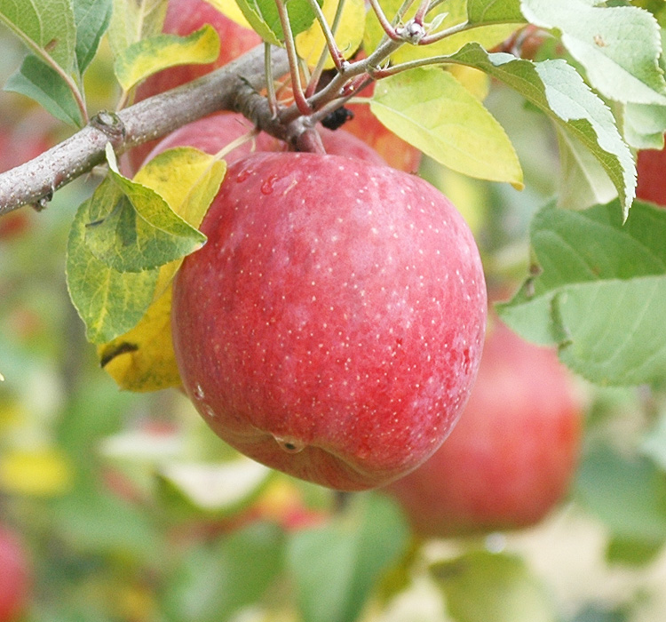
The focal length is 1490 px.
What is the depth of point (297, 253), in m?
0.370
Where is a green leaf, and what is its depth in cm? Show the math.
Pixel: (563, 107)
Endpoints: (469, 43), (634, 168)
Span in the image = √((634 - 469)² + (168 - 43)²) = 207 px
Physical span ≈ 4.9 cm
Depth = focal length · physical span / span in the image = 1490 · 4.9 / 207 = 35.3 cm
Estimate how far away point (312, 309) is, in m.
0.368
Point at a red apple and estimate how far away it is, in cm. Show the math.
Pixel: (329, 318)
Endpoints: (300, 153), (361, 489)
Span in the image = √((361 - 300)² + (489 - 153)²) = 341 px
Physical span ≈ 8.6 cm
Depth = focal length · physical span / span in the image = 1490 · 8.6 / 341 = 37.6 cm
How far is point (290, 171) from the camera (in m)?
0.381
